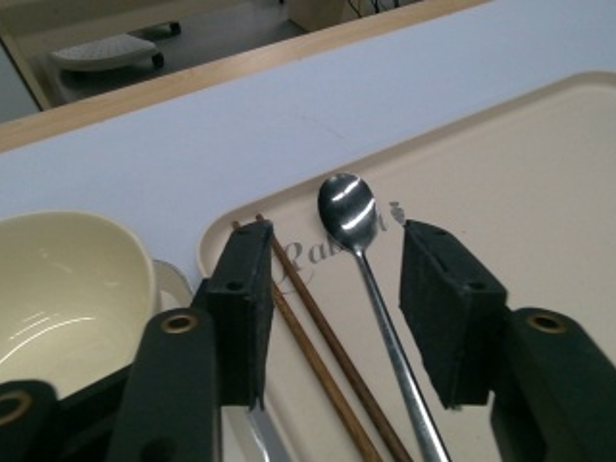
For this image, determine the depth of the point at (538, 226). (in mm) 253
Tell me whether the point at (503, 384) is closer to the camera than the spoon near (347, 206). Yes
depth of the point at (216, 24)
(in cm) 191.6
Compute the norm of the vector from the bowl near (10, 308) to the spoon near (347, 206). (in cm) 18.1
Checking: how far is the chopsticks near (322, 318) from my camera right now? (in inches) 8.3
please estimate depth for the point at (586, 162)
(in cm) 29.3
